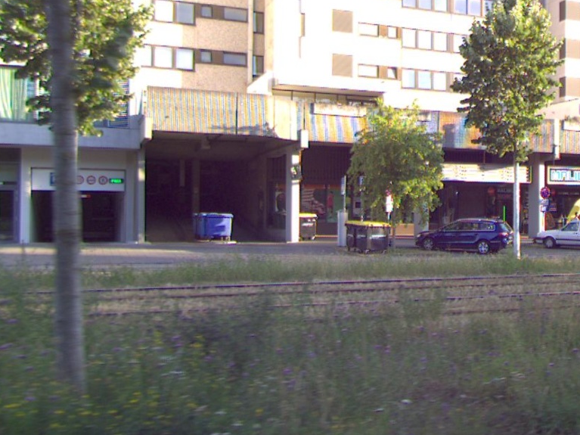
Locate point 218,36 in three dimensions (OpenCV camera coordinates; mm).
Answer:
(-4358, -11028, 48463)

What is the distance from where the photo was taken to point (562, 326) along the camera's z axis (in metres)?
6.65

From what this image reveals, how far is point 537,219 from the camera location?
137ft

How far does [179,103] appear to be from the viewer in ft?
109

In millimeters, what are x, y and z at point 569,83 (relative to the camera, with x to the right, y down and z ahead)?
(20789, -9567, 52646)

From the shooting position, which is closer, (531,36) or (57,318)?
(57,318)

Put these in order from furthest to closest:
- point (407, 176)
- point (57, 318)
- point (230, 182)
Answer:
point (230, 182) → point (407, 176) → point (57, 318)

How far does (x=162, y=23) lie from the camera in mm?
47603

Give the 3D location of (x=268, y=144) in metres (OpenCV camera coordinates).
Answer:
(-1.01, -3.87, 41.78)

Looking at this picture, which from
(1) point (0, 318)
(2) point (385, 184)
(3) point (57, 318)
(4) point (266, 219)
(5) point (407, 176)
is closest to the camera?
(3) point (57, 318)

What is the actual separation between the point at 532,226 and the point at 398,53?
16.4m

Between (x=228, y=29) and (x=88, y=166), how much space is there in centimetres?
1528

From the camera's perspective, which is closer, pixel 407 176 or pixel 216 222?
pixel 407 176

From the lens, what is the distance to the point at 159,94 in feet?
108

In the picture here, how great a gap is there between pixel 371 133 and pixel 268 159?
1113 centimetres

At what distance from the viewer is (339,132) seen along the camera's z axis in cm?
3695

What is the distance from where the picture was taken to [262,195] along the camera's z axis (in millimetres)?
43635

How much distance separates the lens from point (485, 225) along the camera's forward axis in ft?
106

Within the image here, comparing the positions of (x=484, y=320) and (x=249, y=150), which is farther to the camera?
(x=249, y=150)

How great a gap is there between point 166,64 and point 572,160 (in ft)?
83.4

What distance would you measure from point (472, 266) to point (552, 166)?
29.1 meters

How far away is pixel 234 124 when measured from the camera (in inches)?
1334

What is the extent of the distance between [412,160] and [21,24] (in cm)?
2015
